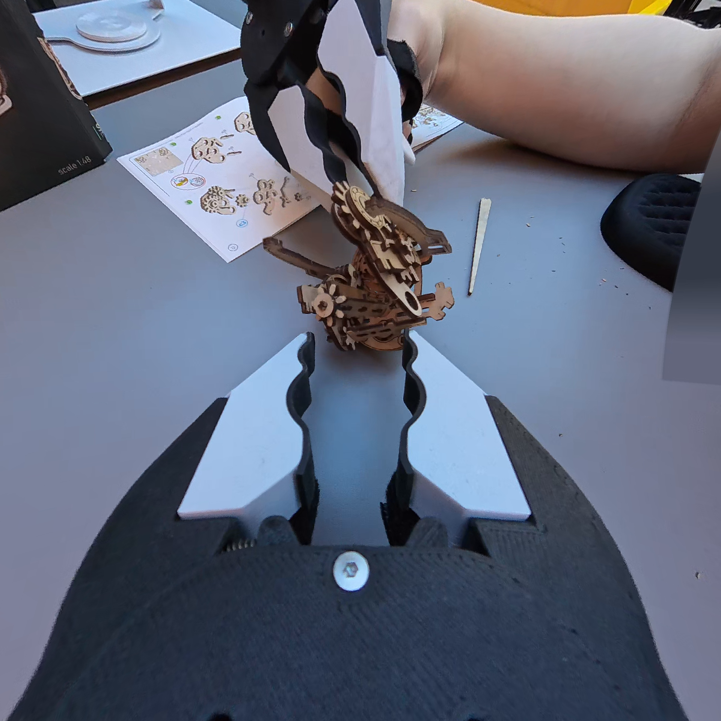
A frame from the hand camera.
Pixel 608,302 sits 218 millimetres from the camera.
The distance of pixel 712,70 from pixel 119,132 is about 472 millimetres.
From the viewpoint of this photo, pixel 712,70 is 233 millimetres away.
